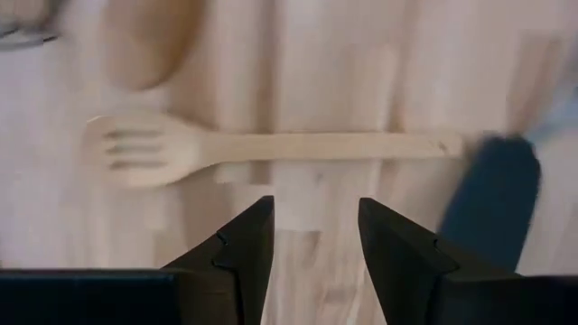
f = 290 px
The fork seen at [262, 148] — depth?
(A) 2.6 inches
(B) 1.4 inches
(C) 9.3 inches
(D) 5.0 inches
C
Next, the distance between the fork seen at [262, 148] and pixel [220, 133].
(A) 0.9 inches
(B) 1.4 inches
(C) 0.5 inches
B
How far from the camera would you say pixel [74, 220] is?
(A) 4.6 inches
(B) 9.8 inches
B
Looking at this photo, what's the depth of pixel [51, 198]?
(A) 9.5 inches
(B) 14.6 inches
A
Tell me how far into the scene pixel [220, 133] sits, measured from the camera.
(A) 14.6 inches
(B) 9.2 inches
B
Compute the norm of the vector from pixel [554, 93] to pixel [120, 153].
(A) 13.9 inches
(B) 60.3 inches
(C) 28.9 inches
A
